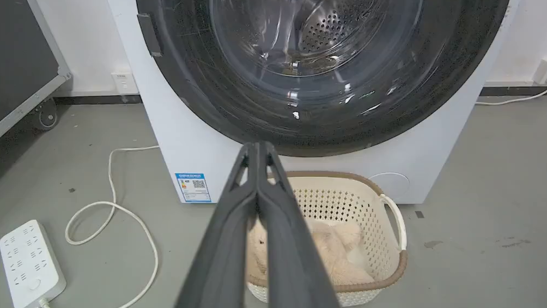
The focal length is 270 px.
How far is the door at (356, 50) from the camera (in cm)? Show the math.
Real span ~ 48.5 cm
Edge pixels: (148, 50), (486, 50)
Apparent span = 486 - 148 = 338 px
Distance = focal length * real span / apparent span = 270 * 48.5 / 338 = 38.7 cm
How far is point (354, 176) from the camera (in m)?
0.574
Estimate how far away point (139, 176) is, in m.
0.828
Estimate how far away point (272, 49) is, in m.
0.470
